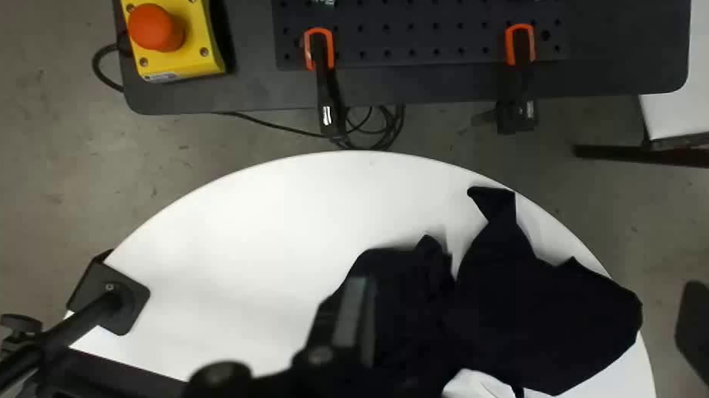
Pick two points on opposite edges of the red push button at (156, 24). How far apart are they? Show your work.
Real size ≈ 4.0 cm
Edges: (151, 50), (161, 6)
Apparent size = √((161 - 151)² + (50 - 6)²) = 45 px
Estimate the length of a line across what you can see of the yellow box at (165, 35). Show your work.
Real size ≈ 7.7 cm
Edges: (128, 42), (212, 27)
Apparent size = √((212 - 128)² + (42 - 27)²) = 85 px
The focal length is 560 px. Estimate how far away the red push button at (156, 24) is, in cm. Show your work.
Distance from the camera = focal length × real size / apparent size = 560 × 4.0 / 45 = 49.8 cm
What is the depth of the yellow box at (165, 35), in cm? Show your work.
Distance from the camera = focal length × real size / apparent size = 560 × 7.7 / 85 = 50.7 cm
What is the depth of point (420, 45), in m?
0.57
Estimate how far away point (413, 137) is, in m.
1.40
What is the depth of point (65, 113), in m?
1.43
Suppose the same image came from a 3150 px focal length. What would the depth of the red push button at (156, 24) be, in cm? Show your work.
Distance from the camera = focal length × real size / apparent size = 3150 × 4.0 / 45 = 280.0 cm
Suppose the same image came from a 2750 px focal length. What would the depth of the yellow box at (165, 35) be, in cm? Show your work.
Distance from the camera = focal length × real size / apparent size = 2750 × 7.7 / 85 = 249.1 cm
